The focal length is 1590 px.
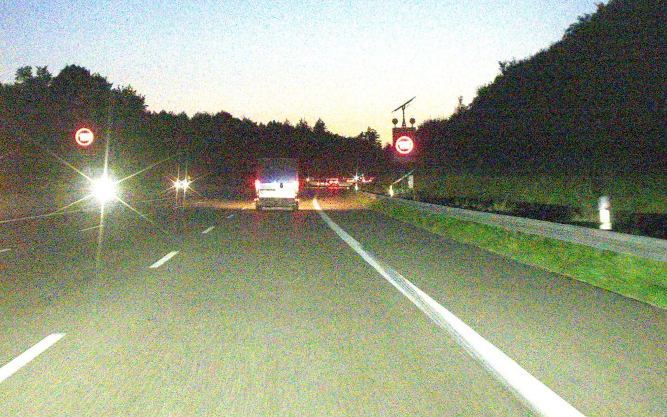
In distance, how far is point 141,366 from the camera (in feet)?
41.5

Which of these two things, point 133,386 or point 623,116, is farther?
point 623,116

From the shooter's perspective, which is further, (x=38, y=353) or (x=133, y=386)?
(x=38, y=353)

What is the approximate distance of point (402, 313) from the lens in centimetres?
1794

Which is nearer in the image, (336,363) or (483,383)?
(483,383)

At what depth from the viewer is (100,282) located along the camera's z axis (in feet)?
73.5

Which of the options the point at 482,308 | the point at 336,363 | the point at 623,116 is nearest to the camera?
the point at 336,363

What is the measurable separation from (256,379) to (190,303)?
6.86m

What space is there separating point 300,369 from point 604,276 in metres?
12.3

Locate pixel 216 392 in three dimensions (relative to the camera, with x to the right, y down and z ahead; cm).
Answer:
(-82, 129, 1123)

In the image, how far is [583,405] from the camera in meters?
10.9

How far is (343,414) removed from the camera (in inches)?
404

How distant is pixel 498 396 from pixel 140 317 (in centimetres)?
660

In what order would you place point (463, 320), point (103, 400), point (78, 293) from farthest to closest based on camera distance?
point (78, 293)
point (463, 320)
point (103, 400)

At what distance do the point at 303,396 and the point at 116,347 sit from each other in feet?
11.1

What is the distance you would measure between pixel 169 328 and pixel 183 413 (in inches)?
221

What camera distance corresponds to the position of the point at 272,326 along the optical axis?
16.2 meters

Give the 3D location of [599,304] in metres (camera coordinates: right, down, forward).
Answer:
(3.26, 1.17, 19.63)

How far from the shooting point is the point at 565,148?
69.0 meters

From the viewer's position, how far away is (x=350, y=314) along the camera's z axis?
1763cm

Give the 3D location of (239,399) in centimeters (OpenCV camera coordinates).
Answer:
(-64, 130, 1094)

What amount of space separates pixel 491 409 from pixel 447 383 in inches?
54.5

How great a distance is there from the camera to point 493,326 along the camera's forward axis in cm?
1664
